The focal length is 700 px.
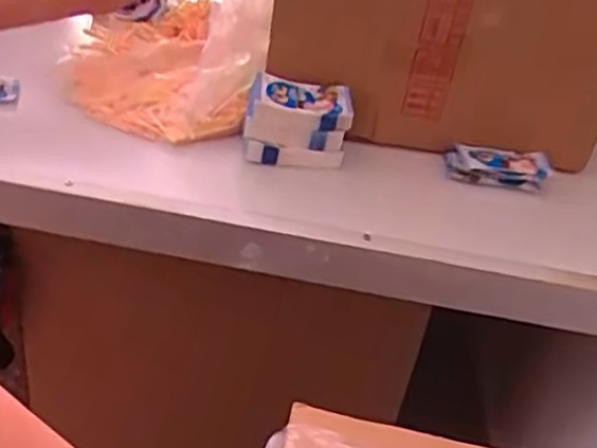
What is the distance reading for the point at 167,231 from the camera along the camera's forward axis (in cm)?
65.4

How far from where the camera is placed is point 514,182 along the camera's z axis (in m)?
0.744

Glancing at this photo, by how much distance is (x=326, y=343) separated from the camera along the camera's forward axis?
2.355ft

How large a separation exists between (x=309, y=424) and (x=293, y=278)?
0.213m

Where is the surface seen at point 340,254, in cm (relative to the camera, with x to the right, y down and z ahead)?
(3.8, 2.8, 64.0)

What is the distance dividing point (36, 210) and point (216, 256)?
0.177m

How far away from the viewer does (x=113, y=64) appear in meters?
0.853

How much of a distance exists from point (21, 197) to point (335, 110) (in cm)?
31.4

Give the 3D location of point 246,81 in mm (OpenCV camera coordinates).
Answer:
(-54, -148, 722)

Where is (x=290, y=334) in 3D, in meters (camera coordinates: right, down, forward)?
(-0.008, 0.114, 0.725)

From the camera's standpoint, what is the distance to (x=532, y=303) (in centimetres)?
64.2

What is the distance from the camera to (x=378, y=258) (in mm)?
646

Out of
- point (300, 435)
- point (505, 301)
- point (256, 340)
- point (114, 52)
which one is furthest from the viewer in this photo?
point (114, 52)

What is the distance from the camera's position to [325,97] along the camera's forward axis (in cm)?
71.3

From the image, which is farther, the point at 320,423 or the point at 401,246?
the point at 401,246

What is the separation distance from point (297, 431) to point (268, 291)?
245 millimetres

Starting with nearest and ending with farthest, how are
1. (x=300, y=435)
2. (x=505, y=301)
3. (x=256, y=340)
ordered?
(x=300, y=435) < (x=505, y=301) < (x=256, y=340)

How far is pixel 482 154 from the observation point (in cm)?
74.7

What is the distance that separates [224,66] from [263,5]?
7.6cm

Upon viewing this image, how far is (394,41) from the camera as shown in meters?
0.724

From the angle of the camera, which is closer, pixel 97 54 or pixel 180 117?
pixel 180 117

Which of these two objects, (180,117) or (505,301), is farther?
(180,117)

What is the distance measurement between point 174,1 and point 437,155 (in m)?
0.467
